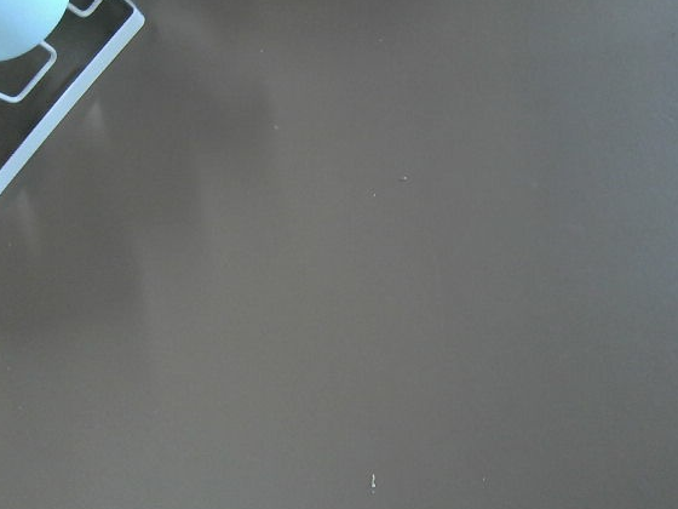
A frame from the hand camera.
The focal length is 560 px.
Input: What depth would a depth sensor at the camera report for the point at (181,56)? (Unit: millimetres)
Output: 375 millimeters
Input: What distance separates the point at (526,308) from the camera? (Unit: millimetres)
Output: 348 millimeters
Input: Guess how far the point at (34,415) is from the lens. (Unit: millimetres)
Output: 366 millimeters
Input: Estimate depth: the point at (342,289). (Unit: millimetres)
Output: 357 millimeters
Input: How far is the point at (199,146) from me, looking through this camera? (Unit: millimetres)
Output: 370 millimeters
